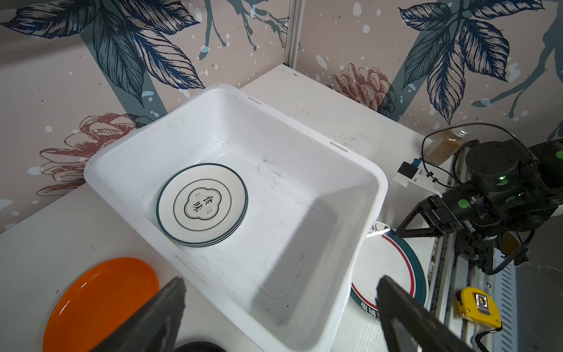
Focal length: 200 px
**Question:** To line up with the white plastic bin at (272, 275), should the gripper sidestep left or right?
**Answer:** Left.

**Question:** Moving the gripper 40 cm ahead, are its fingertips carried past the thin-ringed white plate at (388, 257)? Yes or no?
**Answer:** Yes.

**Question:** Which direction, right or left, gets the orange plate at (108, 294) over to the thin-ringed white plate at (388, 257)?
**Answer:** Right.

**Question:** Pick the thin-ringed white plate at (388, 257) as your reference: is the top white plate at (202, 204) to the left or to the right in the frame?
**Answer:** Left.

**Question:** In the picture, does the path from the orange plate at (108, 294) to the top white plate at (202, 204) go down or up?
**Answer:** Up.

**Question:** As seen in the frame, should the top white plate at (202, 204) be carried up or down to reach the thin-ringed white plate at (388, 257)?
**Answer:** Down.

